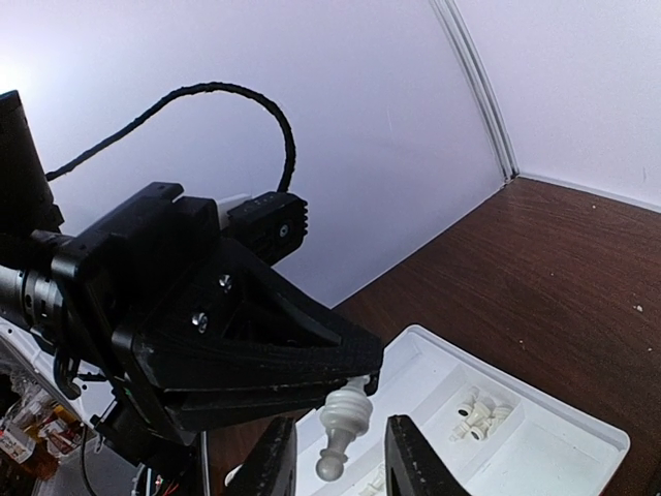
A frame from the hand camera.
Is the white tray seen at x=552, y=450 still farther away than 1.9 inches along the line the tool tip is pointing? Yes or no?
yes

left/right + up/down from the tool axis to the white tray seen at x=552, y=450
right: 7.1 inches, down: 6.3 inches

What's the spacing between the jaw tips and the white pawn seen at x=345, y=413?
0.3 inches

